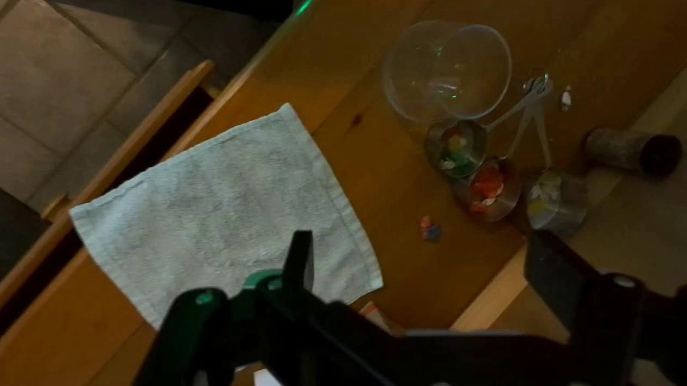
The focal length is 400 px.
For the log: distance between the brown table seen at column 414, row 274 and the white cloth seen at column 230, row 187?
24.0 centimeters

What depth would a depth sensor at the camera report for the white cloth seen at column 230, row 187?
38.2 centimeters

The spot at pixel column 606, row 80 vs the spot at pixel column 629, row 287: is the first one nearer the camera? Yes or no?
no

Out of the brown table seen at column 414, row 274 and the spot at pixel column 631, row 357, which is closer in?
the spot at pixel column 631, row 357

Is it the case that the spot at pixel column 639, row 315 is closer to the camera than the spot at pixel column 467, row 161? Yes or no?
yes

What's the z-distance of the spot at pixel column 253, row 49 from the camera?
122.3 centimeters

For this image, determine the depth of the spot at pixel column 521, row 180.
45.0 centimeters

